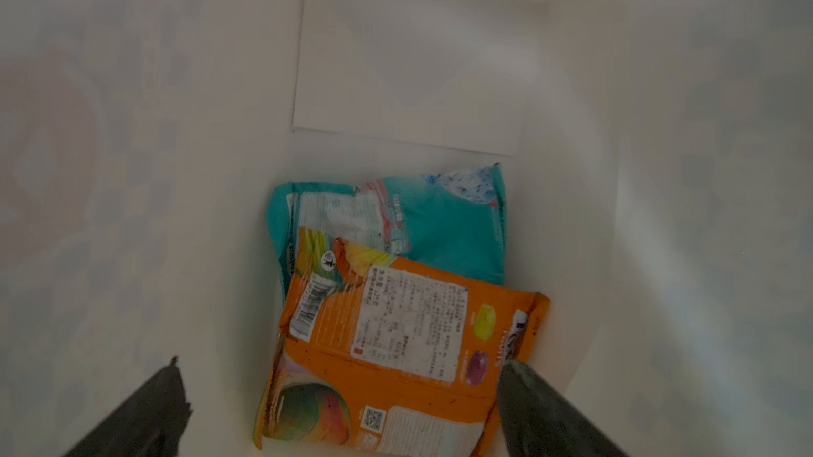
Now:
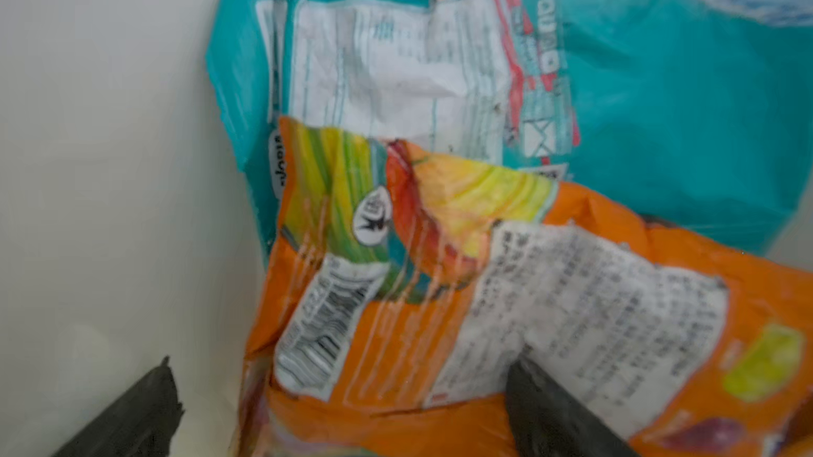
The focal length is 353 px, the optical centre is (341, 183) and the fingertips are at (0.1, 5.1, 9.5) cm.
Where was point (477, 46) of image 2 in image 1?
[371, 211]
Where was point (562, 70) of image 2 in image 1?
[403, 220]
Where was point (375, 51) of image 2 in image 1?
[333, 212]
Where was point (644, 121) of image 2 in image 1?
[434, 239]
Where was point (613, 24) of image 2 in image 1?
[419, 204]
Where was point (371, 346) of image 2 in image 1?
[325, 312]
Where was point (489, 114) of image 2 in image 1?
[377, 237]
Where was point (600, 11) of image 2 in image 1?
[414, 199]
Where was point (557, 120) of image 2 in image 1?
[402, 240]
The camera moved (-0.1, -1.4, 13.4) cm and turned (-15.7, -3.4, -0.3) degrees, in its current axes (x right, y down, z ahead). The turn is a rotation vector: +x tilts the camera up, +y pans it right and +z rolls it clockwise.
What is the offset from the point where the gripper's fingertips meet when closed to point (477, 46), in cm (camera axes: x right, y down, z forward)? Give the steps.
Match in image 1: (371, 211)
Lens distortion: small
Without the rotation = (371, 211) rotated by (15.7, 3.4, 0.3) degrees = (393, 113)
Disparity in x = 393 - 477 = -84 px
Pixels from centre = 393 - 341 = 52 px
Depth = (focal length × move right - pixels from centre × move ahead) / disparity = (353 × (-0.1) - 52 × 13.4) / (-84) = (-35.3 - 696.8) / (-84) = -732.1 / (-84) = 8.7 cm
Right of the camera ≈ 3.4 cm
Down from the camera ≈ -3.1 cm
From the fingertips = (right, down, depth) - fingertips = (3.4, -3.1, 8.7) - (0.1, 5.1, 9.5) = (3.3, -8.2, -0.8) cm
Between the fingers? no
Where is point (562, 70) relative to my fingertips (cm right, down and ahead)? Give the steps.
Match in image 1: (403, 220)
Lens distortion: small
Without the rotation = (403, 220) rotated by (15.7, 3.4, 0.3) degrees = (426, 123)
Disparity in x = 426 - 562 = -136 px
Pixels from centre = 426 - 341 = 85 px
Depth = (focal length × move right - pixels from centre × move ahead) / disparity = (353 × (-0.1) - 85 × 13.4) / (-136) = (-35.3 - 1139) / (-136) = -1174.3 / (-136) = 8.6 cm
Right of the camera ≈ 5.4 cm
Down from the camera ≈ -2.6 cm
From the fingertips = (right, down, depth) - fingertips = (5.4, -2.6, 8.6) - (0.1, 5.1, 9.5) = (5.3, -7.7, -0.9) cm
Between the fingers? no
